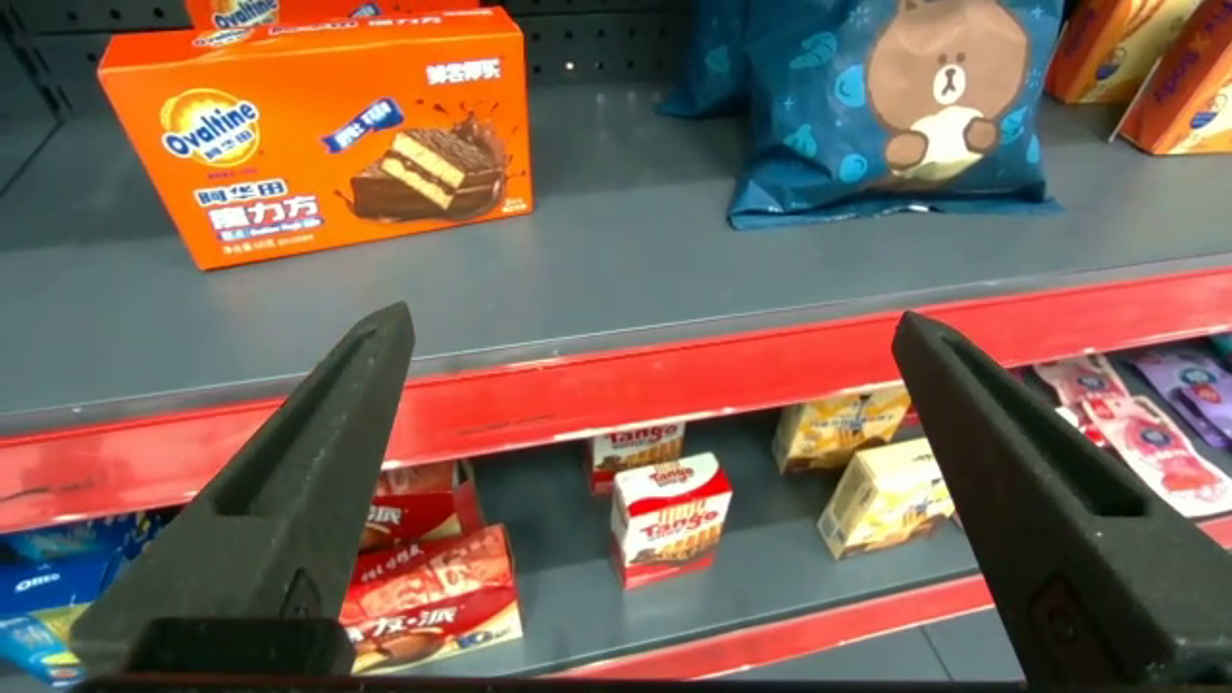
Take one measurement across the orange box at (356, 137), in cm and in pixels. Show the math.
Actual span ≈ 17.9 cm
Edges: (139, 153), (527, 125)
Span in pixels = √((527 − 139)² + (153 − 125)²) = 389 px
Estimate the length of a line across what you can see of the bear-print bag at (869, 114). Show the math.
Actual span ≈ 15.2 cm
Edges: (751, 114), (1034, 114)
Span in pixels = 1034 − 751 = 283 px
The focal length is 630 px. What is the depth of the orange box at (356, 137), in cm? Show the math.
Distance = focal length × actual span / span in pixels = 630 × 17.9 / 389 = 29.0 cm
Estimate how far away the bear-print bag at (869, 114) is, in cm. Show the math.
Distance = focal length × actual span / span in pixels = 630 × 15.2 / 283 = 33.8 cm
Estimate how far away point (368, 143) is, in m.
0.317
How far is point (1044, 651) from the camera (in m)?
0.080
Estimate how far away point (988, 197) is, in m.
0.388
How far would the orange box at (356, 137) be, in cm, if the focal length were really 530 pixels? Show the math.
Distance = focal length × actual span / span in pixels = 530 × 17.9 / 389 = 24.4 cm
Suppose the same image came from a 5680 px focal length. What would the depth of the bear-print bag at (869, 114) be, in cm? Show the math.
Distance = focal length × actual span / span in pixels = 5680 × 15.2 / 283 = 305.1 cm
